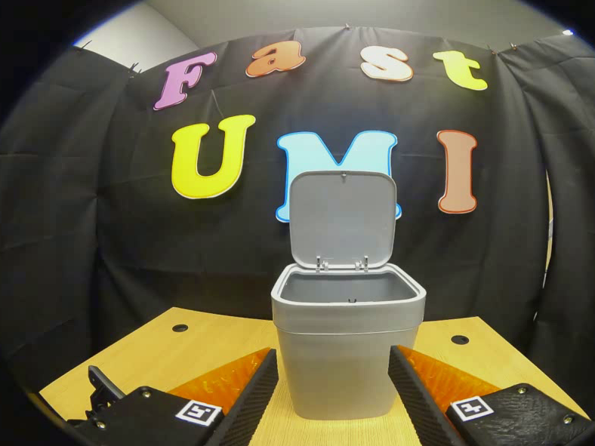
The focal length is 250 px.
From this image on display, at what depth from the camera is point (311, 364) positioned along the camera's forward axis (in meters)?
0.268

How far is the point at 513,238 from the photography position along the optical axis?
55.6 cm

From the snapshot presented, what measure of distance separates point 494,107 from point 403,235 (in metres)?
0.640

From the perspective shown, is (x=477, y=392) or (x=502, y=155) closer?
(x=477, y=392)

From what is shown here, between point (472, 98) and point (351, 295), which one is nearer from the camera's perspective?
point (351, 295)

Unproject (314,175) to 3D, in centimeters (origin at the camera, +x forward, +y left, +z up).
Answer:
(39.8, -2.7, 9.1)

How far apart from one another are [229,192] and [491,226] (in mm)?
819

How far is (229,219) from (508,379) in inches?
35.13

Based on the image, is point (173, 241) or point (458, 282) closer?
point (458, 282)

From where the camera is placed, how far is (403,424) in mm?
243

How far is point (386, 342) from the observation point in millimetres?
252

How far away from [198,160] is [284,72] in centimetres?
42.1

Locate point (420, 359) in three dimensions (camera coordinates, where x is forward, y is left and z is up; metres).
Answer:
(0.101, -0.066, -0.086)

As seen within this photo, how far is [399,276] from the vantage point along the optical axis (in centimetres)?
35.8

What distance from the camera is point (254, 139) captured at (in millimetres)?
668

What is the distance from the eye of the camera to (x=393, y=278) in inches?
15.21

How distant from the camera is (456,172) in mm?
579

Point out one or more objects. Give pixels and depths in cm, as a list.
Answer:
- bin (346, 347): 25.8 cm
